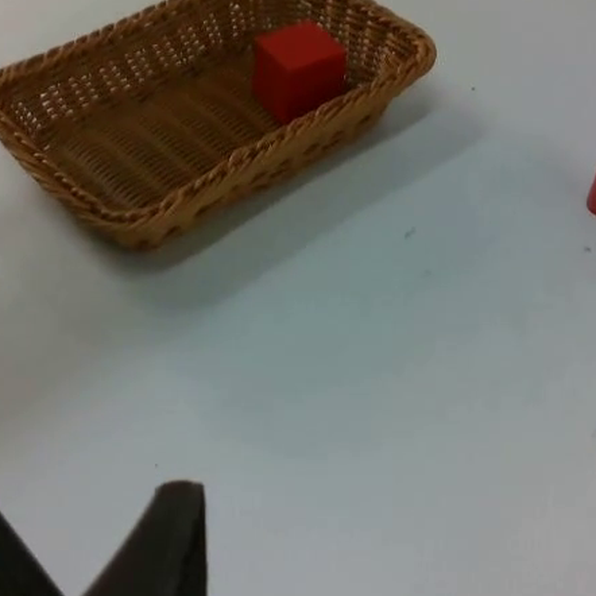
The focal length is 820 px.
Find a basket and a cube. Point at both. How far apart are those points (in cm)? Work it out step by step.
Basket: at (138, 123), depth ~ 62.3 cm
Cube: at (300, 62), depth ~ 57.3 cm
Gap in the image plane ~ 12.2 cm
Depth gap = 62.3 - 57.3 = 5.0 cm
Total distance = sqrt(gap in the image plane**2 + depth gap**2) = sqrt(12.2**2 + 5.0**2) = 13.2 cm
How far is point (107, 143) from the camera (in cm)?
60.6
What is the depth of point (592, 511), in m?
0.417
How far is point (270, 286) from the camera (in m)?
0.527
